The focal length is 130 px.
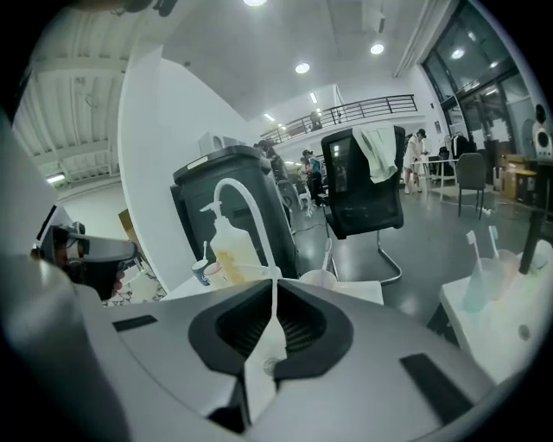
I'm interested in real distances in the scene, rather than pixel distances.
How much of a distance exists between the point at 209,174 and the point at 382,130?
86.9 centimetres

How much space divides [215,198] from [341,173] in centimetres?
64.2

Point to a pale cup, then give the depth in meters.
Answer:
(318, 278), 0.266 meters

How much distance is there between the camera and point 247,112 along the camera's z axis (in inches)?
182.26

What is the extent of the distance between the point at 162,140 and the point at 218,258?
186.0 centimetres

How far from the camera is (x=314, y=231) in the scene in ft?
6.77

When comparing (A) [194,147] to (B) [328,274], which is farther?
(A) [194,147]

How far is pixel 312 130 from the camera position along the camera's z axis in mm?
4738

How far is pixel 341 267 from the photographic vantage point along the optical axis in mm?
1062

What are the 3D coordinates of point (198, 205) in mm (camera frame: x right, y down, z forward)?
(-433, -69, 674)

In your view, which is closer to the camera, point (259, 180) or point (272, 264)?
point (272, 264)

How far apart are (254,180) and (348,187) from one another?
1.756ft

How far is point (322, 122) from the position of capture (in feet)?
15.07

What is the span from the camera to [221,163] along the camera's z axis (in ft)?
1.94

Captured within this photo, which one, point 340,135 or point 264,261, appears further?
point 264,261

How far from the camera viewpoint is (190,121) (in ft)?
5.12

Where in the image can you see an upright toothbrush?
(327, 255)

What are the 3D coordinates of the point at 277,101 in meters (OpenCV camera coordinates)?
(0.114, -4.710, 4.269)

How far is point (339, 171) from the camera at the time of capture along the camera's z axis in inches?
25.64
